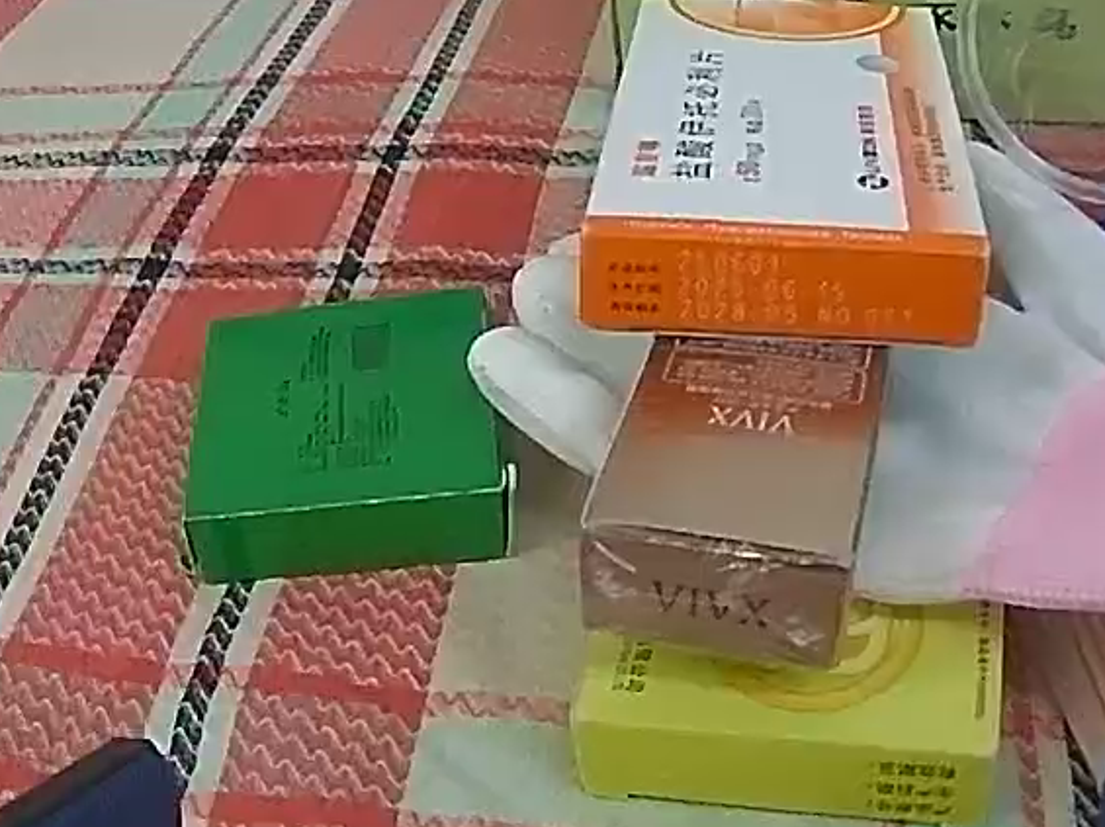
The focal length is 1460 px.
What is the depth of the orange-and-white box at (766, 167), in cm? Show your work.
Actual span: about 6.4 cm
Endpoints: (601, 159), (969, 177)
Apparent span = sqrt((969 - 601)^2 + (177 - 159)^2) = 368 px
Depth = focal length * actual span / apparent span = 1460 * 6.4 / 368 = 25.4 cm
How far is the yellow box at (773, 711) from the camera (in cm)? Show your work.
Actual span: about 6.5 cm
Endpoints: (574, 708), (1000, 716)
Apparent span = sqrt((1000 - 574)^2 + (716 - 708)^2) = 426 px
Depth = focal length * actual span / apparent span = 1460 * 6.5 / 426 = 22.3 cm
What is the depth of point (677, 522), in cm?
20.3
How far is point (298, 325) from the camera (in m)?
0.300
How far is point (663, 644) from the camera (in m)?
0.228
